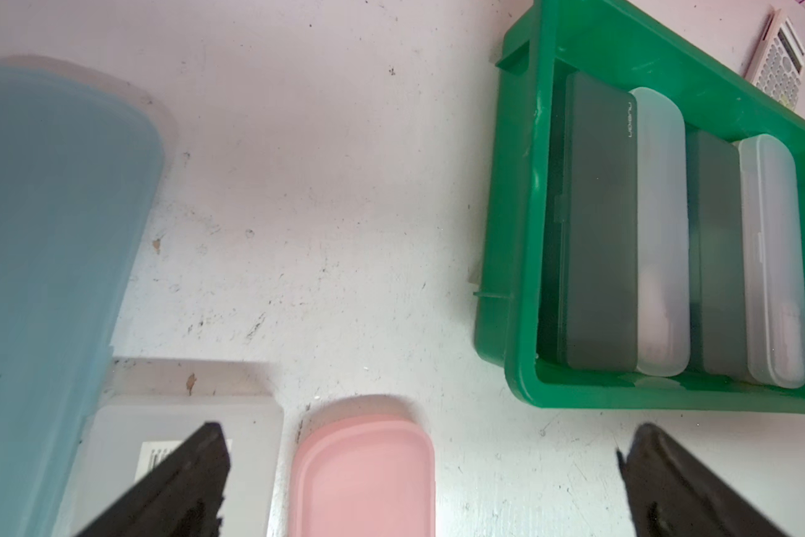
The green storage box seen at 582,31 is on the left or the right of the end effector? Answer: Right.
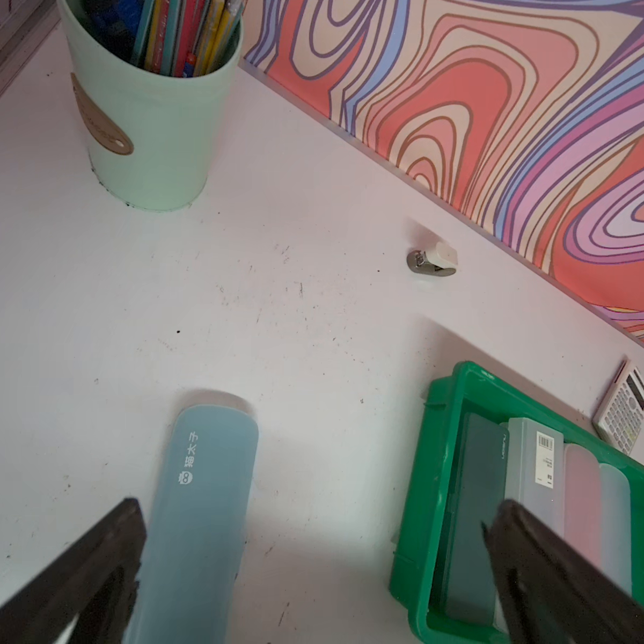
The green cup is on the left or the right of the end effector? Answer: Left.
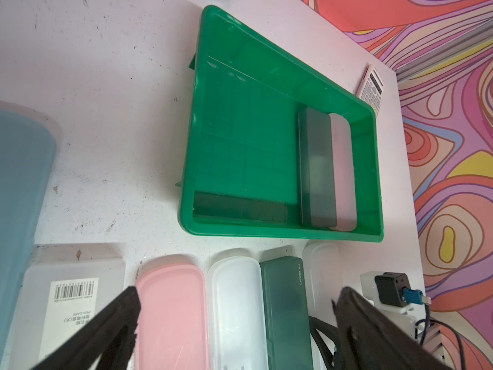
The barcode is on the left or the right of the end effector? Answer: Left.
